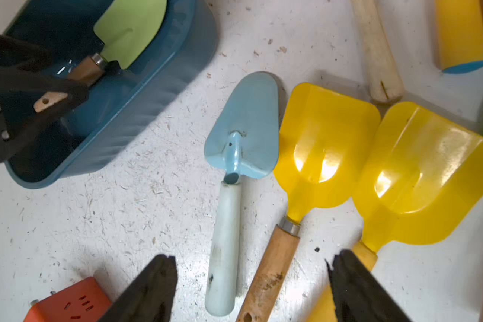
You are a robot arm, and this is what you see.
Input: Does nudging the pale-blue plastic trowel seen at <243, 139> on its left side, as the camera sees it, move it farther or closer, relative to the yellow plastic scoop seen at <330, 124>?
Output: Closer.
Input: Which direction, left or right as seen in the image, should the yellow plastic scoop seen at <330, 124> be nudged to get it closer to the pale-blue plastic trowel seen at <243, 139>?
Output: Left.
